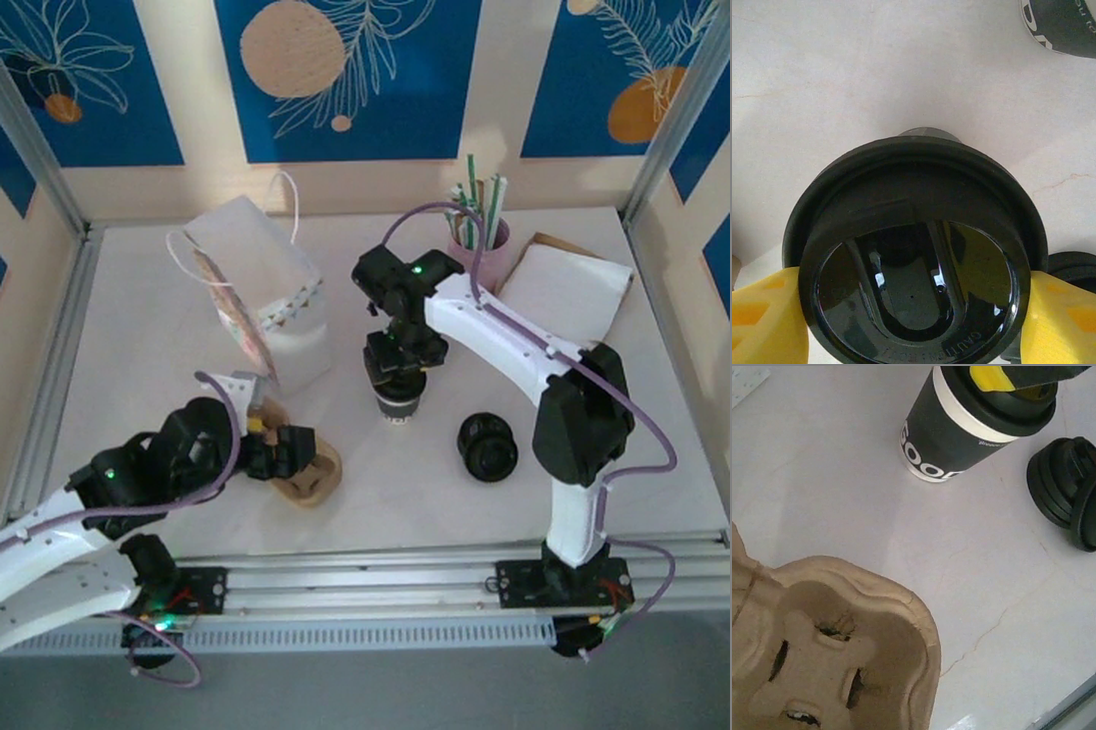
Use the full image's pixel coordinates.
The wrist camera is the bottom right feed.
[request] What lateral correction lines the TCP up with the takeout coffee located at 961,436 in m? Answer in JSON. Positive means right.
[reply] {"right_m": 0.028}
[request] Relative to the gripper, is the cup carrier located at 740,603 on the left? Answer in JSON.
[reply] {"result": true}
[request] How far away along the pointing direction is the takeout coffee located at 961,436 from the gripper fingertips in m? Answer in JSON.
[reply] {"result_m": 0.186}
